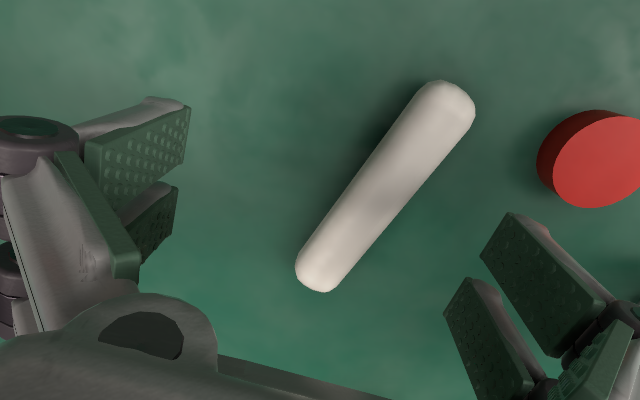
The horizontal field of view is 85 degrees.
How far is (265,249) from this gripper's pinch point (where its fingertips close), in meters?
0.10

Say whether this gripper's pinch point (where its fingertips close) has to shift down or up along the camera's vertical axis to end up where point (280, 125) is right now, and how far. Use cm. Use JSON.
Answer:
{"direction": "up", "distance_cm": 4.7}

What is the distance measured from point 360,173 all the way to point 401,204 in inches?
0.99

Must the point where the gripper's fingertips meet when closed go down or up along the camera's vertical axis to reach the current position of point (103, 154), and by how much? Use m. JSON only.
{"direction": "up", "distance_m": 0.018}

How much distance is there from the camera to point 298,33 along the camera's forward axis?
0.16m

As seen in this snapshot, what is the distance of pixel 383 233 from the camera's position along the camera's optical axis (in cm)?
20.8

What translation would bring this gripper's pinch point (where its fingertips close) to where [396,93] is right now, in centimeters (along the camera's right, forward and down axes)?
(3.3, 4.4, -6.1)

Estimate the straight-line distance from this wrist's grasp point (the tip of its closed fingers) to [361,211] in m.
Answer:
0.05

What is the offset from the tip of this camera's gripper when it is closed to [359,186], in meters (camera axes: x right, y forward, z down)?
(0.015, 0.042, -0.015)

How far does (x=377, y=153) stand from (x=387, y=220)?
34 millimetres

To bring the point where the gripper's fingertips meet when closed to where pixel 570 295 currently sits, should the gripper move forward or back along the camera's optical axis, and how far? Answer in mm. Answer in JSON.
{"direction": "back", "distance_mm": 40}

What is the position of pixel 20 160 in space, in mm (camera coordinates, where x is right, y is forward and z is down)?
(-53, 62, -7)

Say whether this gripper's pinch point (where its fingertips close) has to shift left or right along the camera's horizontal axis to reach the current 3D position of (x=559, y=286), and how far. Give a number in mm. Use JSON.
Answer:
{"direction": "right", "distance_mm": 59}

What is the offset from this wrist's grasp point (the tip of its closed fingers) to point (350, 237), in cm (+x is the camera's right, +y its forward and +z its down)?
(1.1, 4.9, 1.1)

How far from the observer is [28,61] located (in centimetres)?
17.6

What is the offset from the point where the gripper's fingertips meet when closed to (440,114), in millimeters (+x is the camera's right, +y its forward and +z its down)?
(47, 21, -45)

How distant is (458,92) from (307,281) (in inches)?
4.73

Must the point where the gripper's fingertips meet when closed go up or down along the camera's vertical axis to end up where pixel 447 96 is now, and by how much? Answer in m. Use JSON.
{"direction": "up", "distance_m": 0.052}

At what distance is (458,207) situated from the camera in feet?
0.65

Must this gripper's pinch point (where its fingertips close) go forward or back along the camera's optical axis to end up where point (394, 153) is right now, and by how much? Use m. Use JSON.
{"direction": "forward", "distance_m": 0.031}
